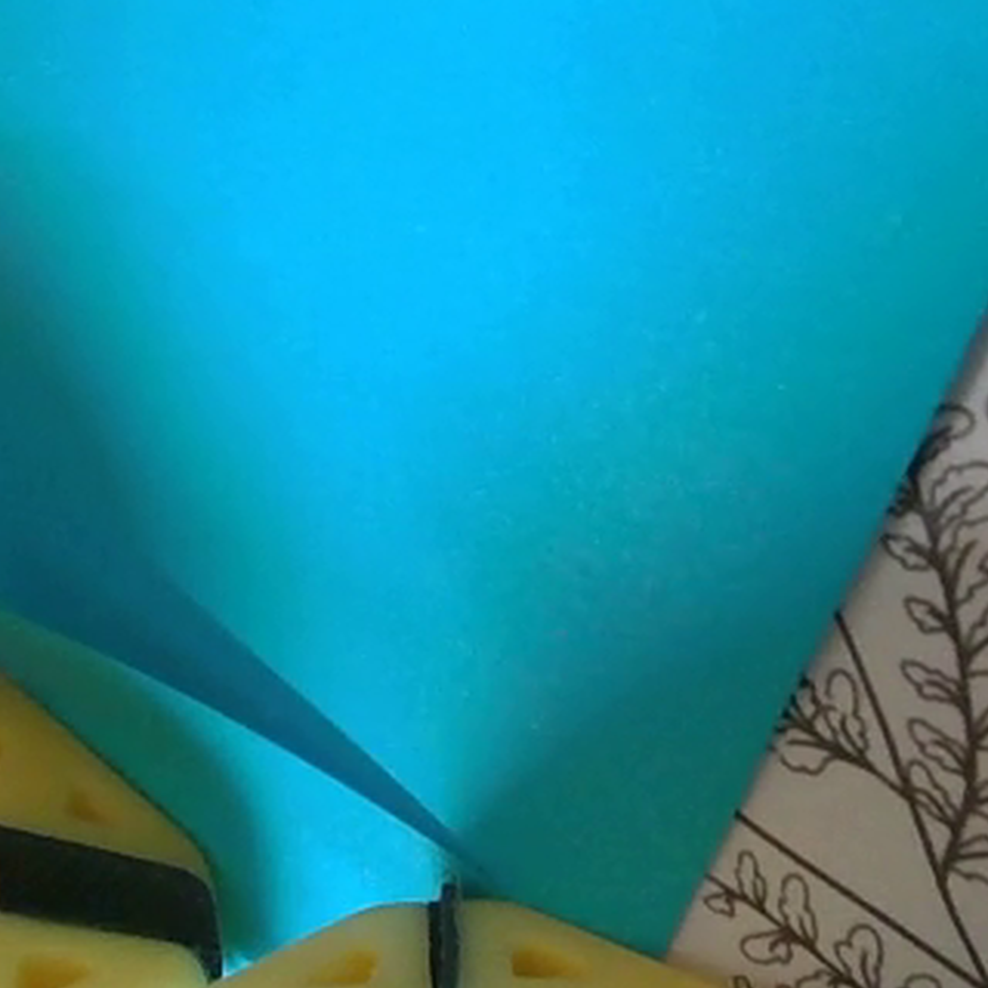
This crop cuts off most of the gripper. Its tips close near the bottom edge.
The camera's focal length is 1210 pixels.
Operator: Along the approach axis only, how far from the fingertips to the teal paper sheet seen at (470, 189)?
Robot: Ignoring sideways offset, the teal paper sheet seen at (470, 189) is ahead of the fingertips along the gripper's axis by 0.007 m.
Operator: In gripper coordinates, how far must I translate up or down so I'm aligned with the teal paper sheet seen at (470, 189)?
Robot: The gripper's vertical error to the teal paper sheet seen at (470, 189), expressed in its own frame, is 0.058 m up.
